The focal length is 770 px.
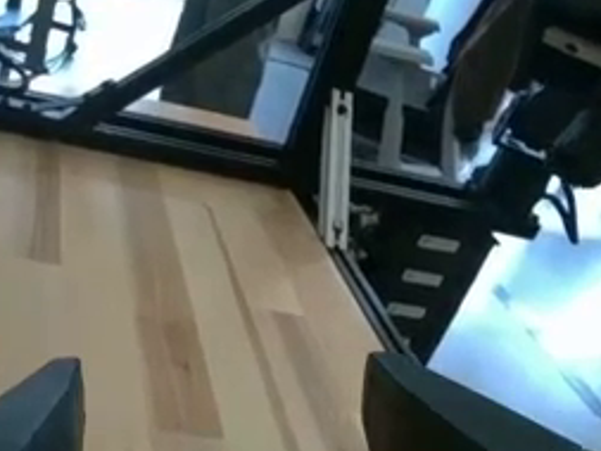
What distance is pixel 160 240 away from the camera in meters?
0.59

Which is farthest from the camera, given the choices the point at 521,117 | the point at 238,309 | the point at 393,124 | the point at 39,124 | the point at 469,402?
the point at 393,124

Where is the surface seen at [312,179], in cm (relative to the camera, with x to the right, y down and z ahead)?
(0.8, -4.5, 76.6)

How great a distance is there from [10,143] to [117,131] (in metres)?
0.11

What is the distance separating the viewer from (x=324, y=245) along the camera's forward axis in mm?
692

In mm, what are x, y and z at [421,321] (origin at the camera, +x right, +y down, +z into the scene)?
(130, 108, 894)

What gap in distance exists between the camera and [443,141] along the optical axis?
2338 mm

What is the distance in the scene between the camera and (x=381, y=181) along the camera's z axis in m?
0.84

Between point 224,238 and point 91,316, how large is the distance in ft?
0.60

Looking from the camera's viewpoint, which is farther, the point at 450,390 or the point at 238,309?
the point at 238,309

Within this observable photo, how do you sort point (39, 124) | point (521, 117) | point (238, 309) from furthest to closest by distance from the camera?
point (521, 117) > point (39, 124) > point (238, 309)

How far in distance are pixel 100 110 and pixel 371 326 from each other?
0.32 meters

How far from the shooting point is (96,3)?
329.0cm

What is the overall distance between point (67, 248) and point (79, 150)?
183mm

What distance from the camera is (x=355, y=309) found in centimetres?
60.3

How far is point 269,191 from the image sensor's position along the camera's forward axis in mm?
759

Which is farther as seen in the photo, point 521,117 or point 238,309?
point 521,117

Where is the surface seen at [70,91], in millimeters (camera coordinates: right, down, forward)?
(-230, -135, 747)

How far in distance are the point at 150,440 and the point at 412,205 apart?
50.0 centimetres

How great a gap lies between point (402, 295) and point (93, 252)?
427 mm

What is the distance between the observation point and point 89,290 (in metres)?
0.49

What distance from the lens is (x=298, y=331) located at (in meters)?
0.55

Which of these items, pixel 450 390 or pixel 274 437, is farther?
pixel 274 437
